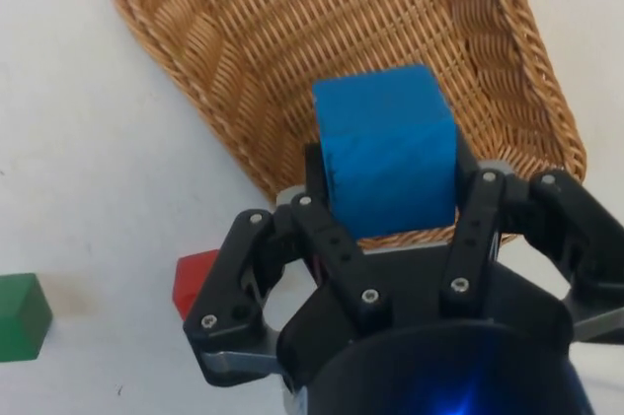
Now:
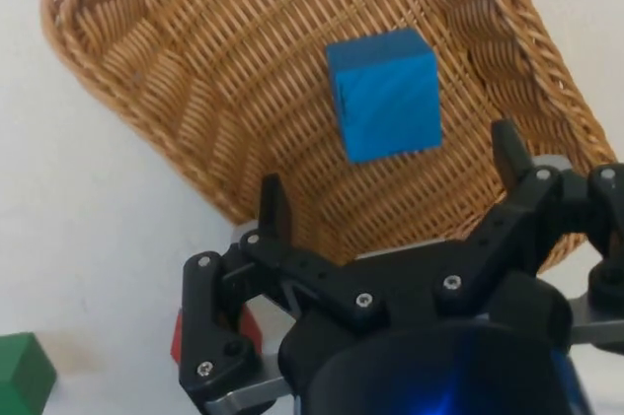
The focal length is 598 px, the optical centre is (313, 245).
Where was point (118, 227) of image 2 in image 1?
[131, 176]
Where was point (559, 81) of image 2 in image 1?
[543, 73]
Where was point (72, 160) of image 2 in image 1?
[97, 108]
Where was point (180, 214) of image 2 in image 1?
[190, 168]
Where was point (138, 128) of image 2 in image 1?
[178, 81]
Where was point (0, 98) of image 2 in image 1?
[37, 43]
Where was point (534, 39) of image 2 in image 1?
[526, 35]
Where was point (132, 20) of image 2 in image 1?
out of view
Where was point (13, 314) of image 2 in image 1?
[18, 254]
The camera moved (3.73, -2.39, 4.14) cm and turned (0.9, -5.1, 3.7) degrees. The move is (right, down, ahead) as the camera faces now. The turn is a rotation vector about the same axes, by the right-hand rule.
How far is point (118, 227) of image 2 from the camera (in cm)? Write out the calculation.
Match in image 1: (131, 176)
Lens distortion: small
With the camera's turn undone = (131, 176) rotated by (-0.9, 5.1, -3.7) degrees = (184, 197)
Shift in x = 184 - 118 = 66 px
Pixels from centre = 184 - 313 = -129 px
Depth = (focal length × move right - pixels from centre × move ahead) / shift = (598 × 3.73 - (-129) × 4.14) / 66 = (2230.54 - (-534.06)) / 66 = 2764.6 / 66 = 41.9 cm
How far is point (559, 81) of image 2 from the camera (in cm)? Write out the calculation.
Match in image 1: (543, 73)
Lens distortion: small
With the camera's turn undone = (543, 73) rotated by (-0.9, 5.1, -3.7) degrees = (593, 60)
Shift in x = 593 - 559 = 34 px
Pixels from centre = 593 - 313 = 280 px
Depth = (focal length × move right - pixels from centre × move ahead) / shift = (598 × 3.73 - 280 × 4.14) / 34 = (2230.54 - 1159.2) / 34 = 1071.34 / 34 = 31.5 cm
